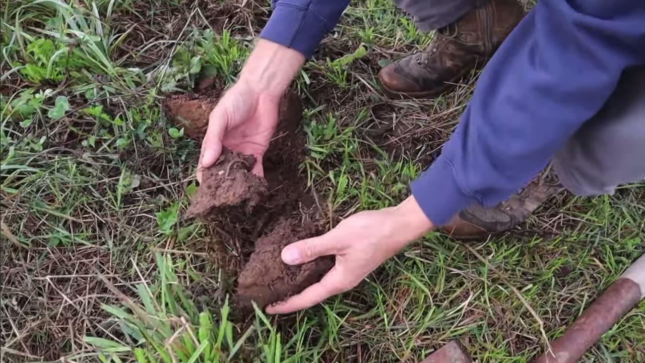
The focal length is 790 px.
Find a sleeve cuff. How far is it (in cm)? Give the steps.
Position in the image: (440, 192)
Edge pixels: (431, 165), (447, 222)
Size in pixels = √((447 - 431)² + (222 - 165)²) = 59 px
Actual size ≈ 6.7 cm
Depth = focal length × actual size / size in pixels = 790 × 6.7 / 59 = 89.7 cm
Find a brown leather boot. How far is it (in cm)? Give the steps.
Position in the image: (503, 211)
Edge pixels: (446, 233), (560, 184)
Size in pixels = √((560 - 446)² + (233 - 184)²) = 124 px
Actual size ≈ 17.8 cm
Depth = focal length × actual size / size in pixels = 790 × 17.8 / 124 = 113.4 cm
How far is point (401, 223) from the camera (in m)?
0.93
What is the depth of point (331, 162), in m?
1.19
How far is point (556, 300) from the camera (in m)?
1.13
